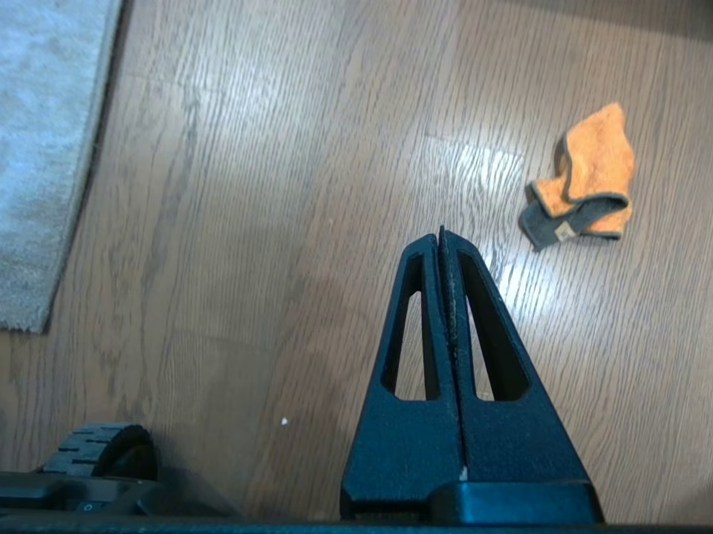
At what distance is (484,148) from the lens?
23.04 inches

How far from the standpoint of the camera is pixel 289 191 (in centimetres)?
60.5

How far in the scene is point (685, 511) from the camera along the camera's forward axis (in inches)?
21.02

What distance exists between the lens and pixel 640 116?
0.570 metres

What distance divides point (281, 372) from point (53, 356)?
28.8 centimetres

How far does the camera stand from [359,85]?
601mm

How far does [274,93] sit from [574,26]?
0.391 metres

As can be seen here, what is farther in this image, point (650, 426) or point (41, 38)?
point (41, 38)

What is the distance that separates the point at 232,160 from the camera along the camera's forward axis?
0.613m

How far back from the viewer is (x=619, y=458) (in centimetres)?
54.6

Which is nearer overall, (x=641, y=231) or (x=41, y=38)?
(x=641, y=231)

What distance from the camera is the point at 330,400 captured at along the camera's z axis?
0.596m

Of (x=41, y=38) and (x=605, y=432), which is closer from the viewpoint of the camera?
(x=605, y=432)

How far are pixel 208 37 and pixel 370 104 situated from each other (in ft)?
0.731

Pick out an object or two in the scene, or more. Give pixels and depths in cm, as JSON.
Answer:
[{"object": "cloth", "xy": [580, 182], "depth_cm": 53.5}]

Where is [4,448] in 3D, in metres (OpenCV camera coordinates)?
(-0.438, 0.227, 0.633)

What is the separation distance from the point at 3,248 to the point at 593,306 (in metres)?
0.710

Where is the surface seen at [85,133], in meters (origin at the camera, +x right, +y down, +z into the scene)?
(-0.333, -0.165, 0.614)
